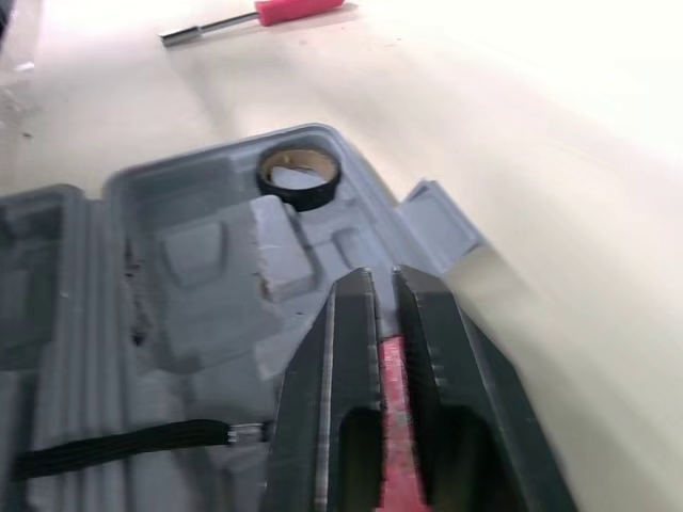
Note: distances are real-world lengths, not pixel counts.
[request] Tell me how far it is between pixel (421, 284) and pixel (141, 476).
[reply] Around 100 mm.
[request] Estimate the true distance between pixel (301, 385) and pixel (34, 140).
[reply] Around 289 mm.
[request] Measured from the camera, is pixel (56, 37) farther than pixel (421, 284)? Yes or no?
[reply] Yes.
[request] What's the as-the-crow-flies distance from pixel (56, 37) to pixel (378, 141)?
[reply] Around 326 mm.
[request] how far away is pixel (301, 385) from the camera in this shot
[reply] Around 63 mm.
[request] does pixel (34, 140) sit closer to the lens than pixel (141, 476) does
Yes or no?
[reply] No.
